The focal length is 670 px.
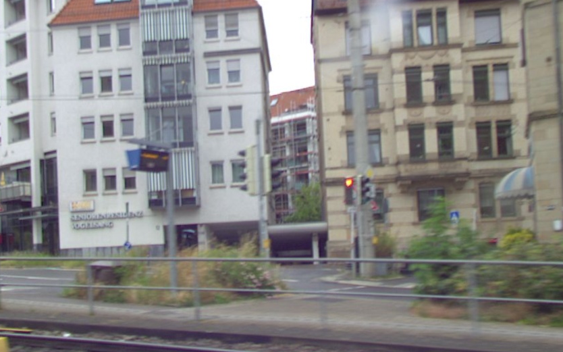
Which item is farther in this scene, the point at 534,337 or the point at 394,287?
the point at 394,287

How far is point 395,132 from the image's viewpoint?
4040 cm

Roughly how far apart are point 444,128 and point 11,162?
29.4m

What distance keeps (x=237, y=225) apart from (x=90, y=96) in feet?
39.5

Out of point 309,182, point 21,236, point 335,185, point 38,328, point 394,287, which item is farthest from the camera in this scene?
point 309,182

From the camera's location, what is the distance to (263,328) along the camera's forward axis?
944cm

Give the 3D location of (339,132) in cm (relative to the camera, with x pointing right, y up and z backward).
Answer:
(335, 247, -4064)

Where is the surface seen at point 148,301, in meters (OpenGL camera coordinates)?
(-2.61, -2.38, -12.82)

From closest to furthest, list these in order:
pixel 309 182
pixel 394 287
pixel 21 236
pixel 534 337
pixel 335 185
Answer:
pixel 534 337 < pixel 394 287 < pixel 335 185 < pixel 21 236 < pixel 309 182

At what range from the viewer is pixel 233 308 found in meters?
12.7

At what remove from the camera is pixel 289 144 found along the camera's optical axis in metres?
78.5

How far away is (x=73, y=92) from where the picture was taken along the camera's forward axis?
41453 millimetres

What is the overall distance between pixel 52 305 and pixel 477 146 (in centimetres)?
3189

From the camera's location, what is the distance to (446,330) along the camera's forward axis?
31.5ft

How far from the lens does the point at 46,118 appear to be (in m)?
46.1

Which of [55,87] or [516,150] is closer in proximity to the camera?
[516,150]

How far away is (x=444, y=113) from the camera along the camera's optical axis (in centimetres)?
3958

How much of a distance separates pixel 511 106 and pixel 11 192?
3266 cm

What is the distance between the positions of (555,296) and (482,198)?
102ft

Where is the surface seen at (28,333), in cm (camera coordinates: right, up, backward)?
(-397, -239, -1010)

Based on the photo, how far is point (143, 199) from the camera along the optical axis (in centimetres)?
4061

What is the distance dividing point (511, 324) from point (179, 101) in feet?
105
